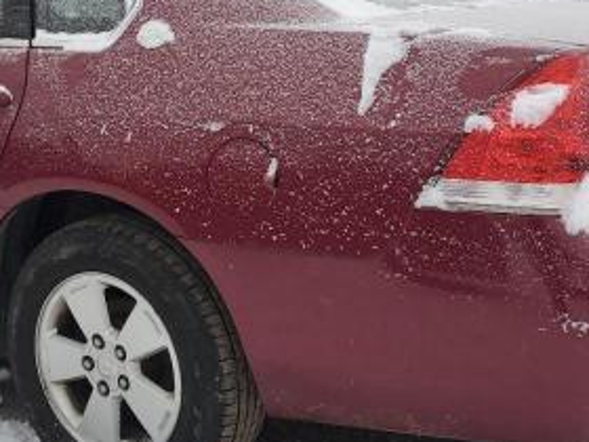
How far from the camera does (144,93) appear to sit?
2.29m

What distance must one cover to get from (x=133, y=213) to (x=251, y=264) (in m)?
0.38

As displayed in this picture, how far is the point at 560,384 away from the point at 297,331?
0.52m

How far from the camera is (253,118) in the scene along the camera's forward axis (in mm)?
2150

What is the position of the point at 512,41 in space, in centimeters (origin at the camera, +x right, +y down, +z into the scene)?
(42, -35, 208)

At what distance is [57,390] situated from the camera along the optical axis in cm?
255

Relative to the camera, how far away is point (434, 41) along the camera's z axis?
209 cm

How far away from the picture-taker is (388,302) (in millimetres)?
2079

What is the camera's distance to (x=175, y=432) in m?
2.37

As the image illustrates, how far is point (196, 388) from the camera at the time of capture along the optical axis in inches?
91.0

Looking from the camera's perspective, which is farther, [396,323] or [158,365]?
[158,365]

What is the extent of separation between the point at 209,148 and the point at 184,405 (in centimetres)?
59

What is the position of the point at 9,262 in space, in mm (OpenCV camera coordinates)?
(-742, 108, 2638)

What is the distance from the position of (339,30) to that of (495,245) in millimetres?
555

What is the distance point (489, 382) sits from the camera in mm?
2061

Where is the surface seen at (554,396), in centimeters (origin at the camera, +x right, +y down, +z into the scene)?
(48, 33, 204)

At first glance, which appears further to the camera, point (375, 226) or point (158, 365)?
point (158, 365)

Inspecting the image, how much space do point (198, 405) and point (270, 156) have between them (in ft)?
1.96

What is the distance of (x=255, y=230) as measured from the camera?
215 centimetres

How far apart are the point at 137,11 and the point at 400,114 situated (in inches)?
28.5
